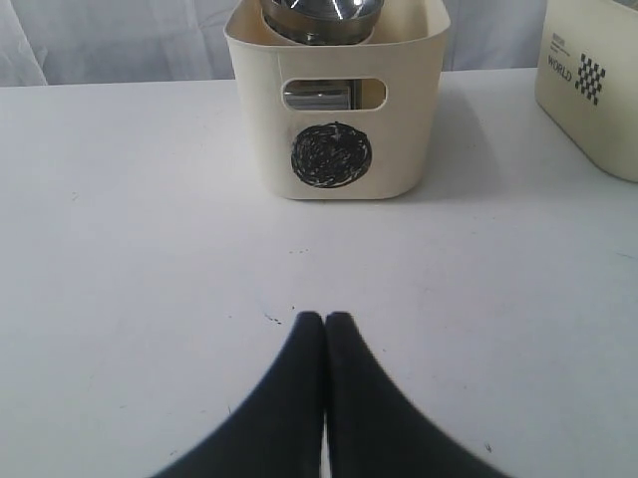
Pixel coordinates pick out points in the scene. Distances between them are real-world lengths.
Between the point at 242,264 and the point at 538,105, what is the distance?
1.372ft

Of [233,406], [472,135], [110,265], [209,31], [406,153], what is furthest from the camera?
[209,31]

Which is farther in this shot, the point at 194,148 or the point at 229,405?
the point at 194,148

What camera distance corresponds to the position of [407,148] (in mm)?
410

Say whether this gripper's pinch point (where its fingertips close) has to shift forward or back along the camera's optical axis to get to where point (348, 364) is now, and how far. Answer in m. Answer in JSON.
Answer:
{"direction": "back", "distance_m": 0.030}

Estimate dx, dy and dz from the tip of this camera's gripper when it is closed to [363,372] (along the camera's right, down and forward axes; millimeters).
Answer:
(6, -4, -33)

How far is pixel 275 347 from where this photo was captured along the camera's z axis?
1.018 feet

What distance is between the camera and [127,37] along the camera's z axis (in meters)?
0.730

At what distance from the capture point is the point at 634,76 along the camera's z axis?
1.288 ft

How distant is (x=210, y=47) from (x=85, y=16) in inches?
7.08

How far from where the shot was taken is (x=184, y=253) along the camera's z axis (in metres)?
0.391

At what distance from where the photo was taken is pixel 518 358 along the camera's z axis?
0.978 feet

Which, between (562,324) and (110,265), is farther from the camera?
(110,265)

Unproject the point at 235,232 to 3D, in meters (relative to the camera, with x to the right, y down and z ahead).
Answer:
(-0.069, 0.013, 0.412)

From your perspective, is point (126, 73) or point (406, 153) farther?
point (126, 73)

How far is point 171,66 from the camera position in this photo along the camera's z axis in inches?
29.64

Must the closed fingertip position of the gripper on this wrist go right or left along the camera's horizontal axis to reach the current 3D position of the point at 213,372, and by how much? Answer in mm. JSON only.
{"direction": "left", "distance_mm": 64}

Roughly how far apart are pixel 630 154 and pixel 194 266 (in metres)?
0.376

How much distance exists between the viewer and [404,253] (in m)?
0.381

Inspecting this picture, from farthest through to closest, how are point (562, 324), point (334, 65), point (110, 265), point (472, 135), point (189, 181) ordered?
point (472, 135) > point (189, 181) > point (110, 265) > point (334, 65) > point (562, 324)

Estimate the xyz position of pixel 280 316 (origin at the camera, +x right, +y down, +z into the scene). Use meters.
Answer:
(-0.025, 0.067, 0.332)

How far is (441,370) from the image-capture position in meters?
0.292

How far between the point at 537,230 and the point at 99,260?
0.350 m

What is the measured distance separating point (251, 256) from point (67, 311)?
0.133m

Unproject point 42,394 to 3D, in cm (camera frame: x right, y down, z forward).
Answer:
(-16.0, 10.4, 28.8)

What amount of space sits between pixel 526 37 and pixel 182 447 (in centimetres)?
69.9

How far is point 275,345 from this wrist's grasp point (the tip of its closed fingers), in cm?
20.0
